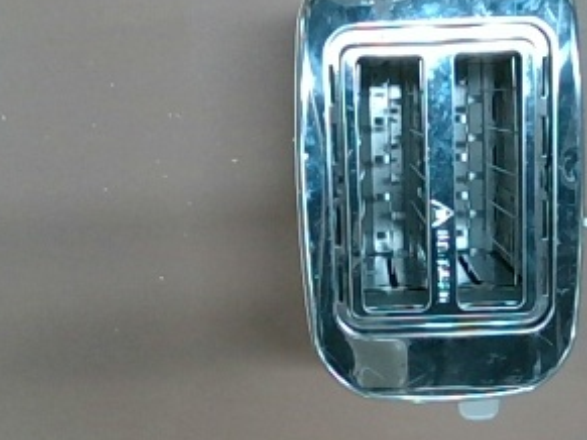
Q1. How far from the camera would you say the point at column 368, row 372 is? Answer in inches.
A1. 16.9 inches

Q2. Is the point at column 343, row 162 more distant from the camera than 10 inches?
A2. yes

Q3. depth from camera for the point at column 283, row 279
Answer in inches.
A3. 24.2 inches

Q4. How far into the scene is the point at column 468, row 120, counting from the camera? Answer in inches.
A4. 18.2 inches

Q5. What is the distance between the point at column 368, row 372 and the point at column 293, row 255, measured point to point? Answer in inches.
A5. 7.6 inches

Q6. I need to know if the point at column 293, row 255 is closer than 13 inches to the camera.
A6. no

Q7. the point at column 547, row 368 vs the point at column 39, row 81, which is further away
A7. the point at column 39, row 81

